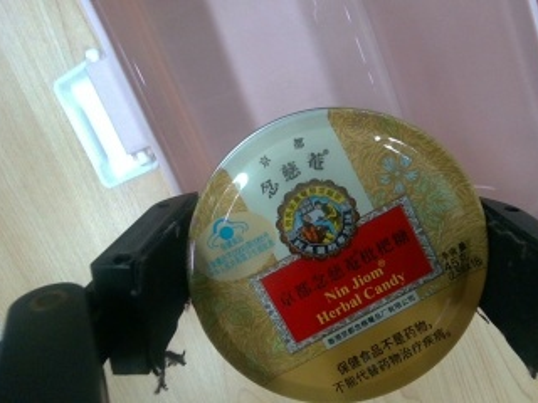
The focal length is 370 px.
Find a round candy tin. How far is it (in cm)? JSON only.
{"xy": [337, 271], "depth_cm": 7.7}
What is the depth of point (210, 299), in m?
0.078
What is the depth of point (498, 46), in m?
0.162
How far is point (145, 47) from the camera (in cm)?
22.5
